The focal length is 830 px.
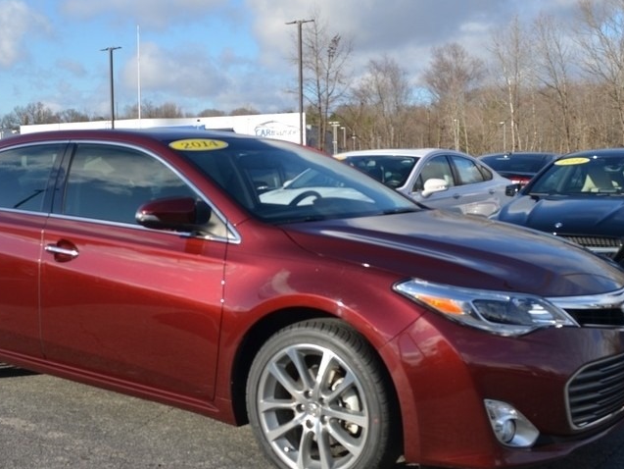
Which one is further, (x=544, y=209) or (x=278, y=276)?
(x=544, y=209)

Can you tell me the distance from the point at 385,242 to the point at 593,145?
4916 cm

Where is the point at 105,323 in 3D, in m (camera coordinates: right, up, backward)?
(-1.03, -0.44, -4.13)

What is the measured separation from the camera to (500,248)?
380cm

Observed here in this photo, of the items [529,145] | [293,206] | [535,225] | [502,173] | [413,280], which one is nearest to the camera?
[413,280]

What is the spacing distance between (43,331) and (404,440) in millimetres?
2076

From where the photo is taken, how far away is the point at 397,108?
61.2 meters

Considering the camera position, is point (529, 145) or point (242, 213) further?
point (529, 145)

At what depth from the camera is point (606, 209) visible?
7.53 meters

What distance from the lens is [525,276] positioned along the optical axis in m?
3.52

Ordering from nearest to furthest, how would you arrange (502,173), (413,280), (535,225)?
(413,280)
(535,225)
(502,173)

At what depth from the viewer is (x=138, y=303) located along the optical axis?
13.1ft

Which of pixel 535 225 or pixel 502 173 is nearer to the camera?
pixel 535 225

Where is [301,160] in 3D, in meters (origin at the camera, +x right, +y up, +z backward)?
(-0.06, 0.42, -4.78)

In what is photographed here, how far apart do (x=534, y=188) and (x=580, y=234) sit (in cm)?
187

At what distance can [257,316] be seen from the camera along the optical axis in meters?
3.64

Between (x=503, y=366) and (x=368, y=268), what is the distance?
25.2 inches

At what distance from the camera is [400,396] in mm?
3345

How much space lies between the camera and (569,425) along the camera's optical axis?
3.44m

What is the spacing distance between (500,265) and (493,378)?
0.51m

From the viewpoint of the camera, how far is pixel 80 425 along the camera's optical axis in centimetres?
441

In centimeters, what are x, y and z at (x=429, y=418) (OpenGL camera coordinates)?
(45, -71, -332)

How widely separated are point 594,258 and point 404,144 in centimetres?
5574
